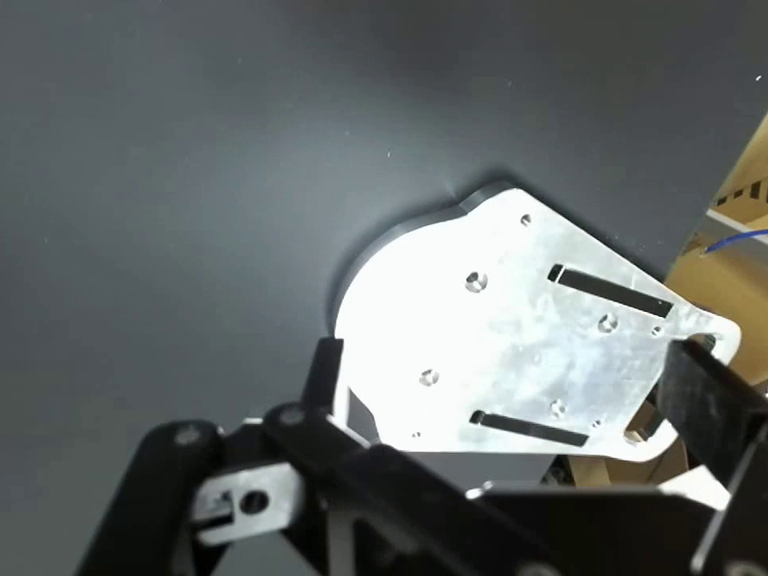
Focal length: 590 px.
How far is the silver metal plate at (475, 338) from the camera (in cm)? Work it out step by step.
Physical size ≈ 17.0 cm
Opposite edges: (457, 451), (591, 237)
Size in the image = √((591 − 457)² + (451 − 237)²) = 252 px
Depth = focal length × physical size ÷ size in the image = 590 × 17.0 ÷ 252 = 39.8 cm
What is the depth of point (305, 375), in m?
0.377
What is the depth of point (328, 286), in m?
0.352
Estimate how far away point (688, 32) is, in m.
0.328
